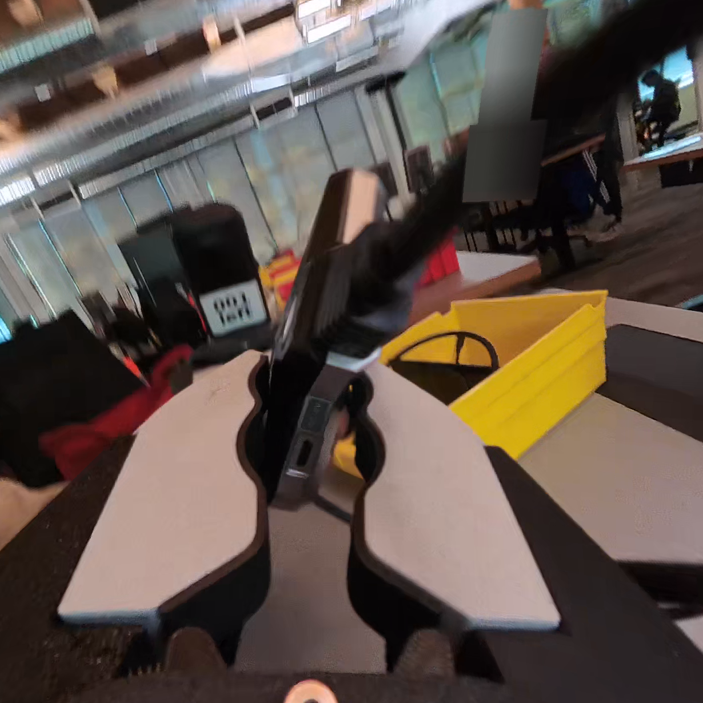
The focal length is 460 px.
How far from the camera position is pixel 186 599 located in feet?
0.195

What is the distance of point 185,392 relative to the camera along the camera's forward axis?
104 mm

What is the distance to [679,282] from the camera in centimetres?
265.7

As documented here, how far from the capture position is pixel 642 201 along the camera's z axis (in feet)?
16.026

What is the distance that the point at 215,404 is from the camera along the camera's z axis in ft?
0.330

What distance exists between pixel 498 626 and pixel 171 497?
0.179 feet

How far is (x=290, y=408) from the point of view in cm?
11.2

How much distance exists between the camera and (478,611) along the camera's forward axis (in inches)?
2.46

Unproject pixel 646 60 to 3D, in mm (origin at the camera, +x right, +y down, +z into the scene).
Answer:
(29, -29, 52)

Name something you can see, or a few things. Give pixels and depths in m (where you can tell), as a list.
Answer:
- thick black cable [418, 227]
- yellow bin [531, 364]: 0.443 m

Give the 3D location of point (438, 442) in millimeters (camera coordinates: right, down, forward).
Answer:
(17, 20, 95)

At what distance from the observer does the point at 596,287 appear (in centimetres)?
305.6

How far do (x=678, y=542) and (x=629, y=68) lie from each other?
36.2 centimetres
